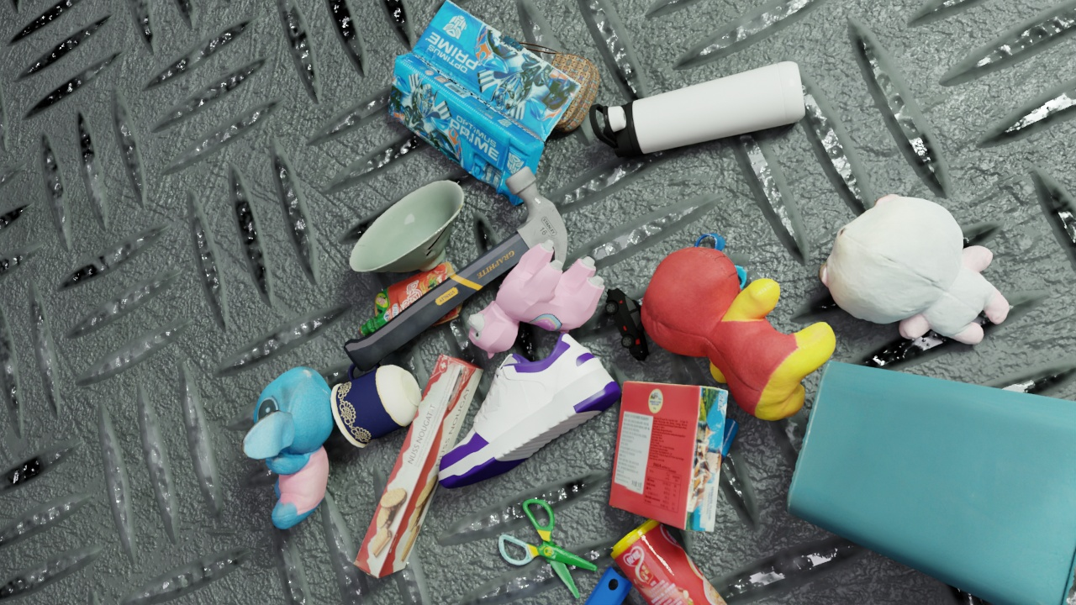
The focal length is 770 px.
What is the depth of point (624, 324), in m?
0.88
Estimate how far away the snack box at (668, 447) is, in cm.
82.5
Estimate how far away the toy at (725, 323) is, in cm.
81.8
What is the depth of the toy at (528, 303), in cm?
91.0
